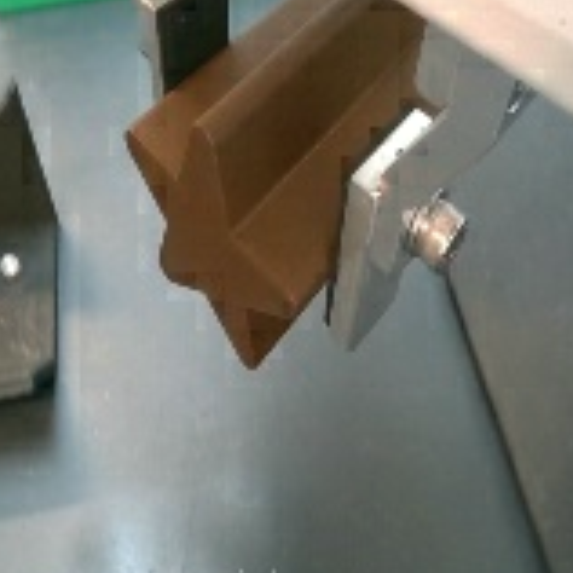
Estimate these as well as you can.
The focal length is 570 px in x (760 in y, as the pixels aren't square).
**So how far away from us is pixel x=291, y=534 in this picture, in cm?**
I'd estimate 24.2 cm.

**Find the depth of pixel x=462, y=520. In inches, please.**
That's 9.8 in.

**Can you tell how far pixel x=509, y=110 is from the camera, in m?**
Roughly 0.096 m from the viewpoint.

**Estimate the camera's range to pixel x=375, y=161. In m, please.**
That's 0.107 m.

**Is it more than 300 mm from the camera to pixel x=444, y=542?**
no

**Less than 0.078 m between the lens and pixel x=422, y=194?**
no

